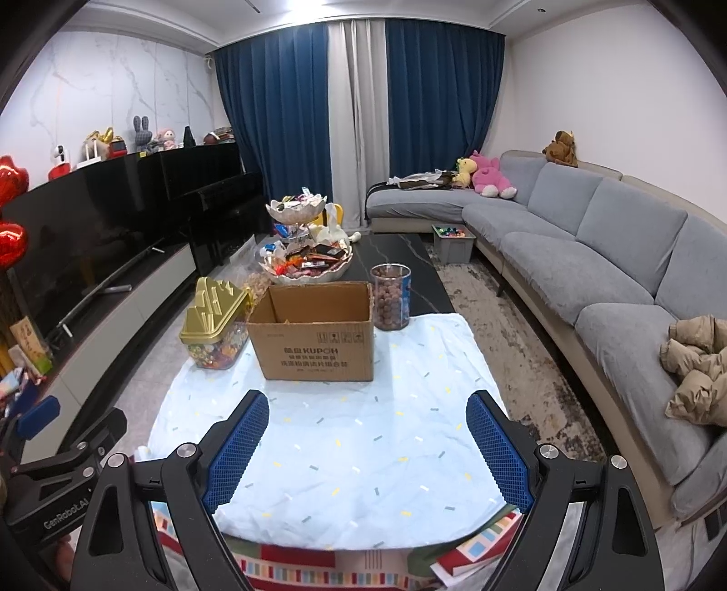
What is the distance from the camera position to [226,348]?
0.586 m

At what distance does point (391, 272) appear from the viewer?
0.696 m

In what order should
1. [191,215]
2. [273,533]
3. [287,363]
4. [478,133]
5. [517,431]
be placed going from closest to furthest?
[517,431]
[273,533]
[287,363]
[191,215]
[478,133]

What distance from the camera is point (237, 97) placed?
2.061 metres

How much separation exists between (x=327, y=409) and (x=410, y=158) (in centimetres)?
271.4

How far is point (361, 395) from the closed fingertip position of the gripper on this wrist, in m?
0.418

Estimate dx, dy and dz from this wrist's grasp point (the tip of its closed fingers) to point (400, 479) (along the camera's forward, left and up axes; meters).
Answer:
(0.247, -0.048, -0.219)

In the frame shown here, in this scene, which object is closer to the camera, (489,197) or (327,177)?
(489,197)

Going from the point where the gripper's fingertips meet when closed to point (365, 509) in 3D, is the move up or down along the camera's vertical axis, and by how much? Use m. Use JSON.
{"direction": "down", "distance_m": 0.248}

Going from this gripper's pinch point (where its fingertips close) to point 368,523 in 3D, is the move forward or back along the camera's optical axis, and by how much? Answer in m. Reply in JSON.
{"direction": "forward", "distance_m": 0.187}

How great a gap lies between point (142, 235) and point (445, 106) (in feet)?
9.620

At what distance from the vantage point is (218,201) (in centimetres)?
178.0

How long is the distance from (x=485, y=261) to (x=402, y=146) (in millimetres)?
1482

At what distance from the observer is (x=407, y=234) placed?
1.308m

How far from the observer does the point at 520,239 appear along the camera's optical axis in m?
1.210

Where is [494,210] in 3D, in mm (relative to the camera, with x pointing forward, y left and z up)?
(1685, -860, 702)

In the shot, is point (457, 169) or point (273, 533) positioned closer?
point (273, 533)

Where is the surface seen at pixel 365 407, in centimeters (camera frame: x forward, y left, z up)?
(50.1, 0.4, -17.5)

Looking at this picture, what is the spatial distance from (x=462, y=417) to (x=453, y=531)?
0.702 ft

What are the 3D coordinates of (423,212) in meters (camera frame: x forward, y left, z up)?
(2.016, -0.422, 0.763)

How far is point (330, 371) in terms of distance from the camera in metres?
0.540

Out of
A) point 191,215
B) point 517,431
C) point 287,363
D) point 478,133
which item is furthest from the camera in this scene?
point 478,133

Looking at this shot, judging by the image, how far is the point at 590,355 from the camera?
73.2 centimetres

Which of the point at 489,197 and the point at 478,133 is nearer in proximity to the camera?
the point at 489,197

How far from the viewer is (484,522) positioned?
0.287 metres

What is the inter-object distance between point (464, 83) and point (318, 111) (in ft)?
4.910

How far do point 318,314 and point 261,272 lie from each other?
44.6 centimetres
